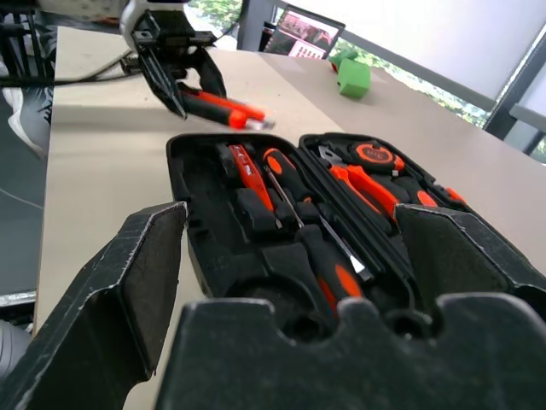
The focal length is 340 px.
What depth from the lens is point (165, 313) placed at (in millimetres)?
77

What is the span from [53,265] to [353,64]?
2.101 feet

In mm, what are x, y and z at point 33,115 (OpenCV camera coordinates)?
(-609, -228, 857)

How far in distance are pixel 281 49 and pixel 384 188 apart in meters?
0.934

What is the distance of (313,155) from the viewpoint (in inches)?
14.40

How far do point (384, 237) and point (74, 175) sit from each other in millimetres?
275

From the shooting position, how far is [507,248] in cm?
6.4

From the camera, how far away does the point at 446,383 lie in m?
0.039

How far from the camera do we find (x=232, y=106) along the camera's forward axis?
346 millimetres

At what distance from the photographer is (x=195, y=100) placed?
34.5cm

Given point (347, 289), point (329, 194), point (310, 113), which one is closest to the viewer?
point (347, 289)

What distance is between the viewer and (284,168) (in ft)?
1.119

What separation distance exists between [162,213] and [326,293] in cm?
17.3

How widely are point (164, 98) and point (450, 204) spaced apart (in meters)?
0.321

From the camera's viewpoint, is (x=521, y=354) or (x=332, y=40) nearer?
(x=521, y=354)

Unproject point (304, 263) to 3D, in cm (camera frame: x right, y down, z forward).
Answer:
(2.6, 4.3, 24.3)

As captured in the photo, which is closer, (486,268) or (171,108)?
(486,268)

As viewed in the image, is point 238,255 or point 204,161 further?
point 204,161

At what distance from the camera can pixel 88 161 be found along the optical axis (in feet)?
1.041

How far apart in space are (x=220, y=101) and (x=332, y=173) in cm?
13.7

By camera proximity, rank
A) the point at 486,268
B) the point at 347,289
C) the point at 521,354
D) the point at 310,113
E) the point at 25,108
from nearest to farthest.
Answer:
1. the point at 521,354
2. the point at 486,268
3. the point at 347,289
4. the point at 310,113
5. the point at 25,108

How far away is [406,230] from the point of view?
94 millimetres

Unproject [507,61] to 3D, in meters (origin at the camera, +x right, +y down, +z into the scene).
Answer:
(0.522, -0.314, 0.730)
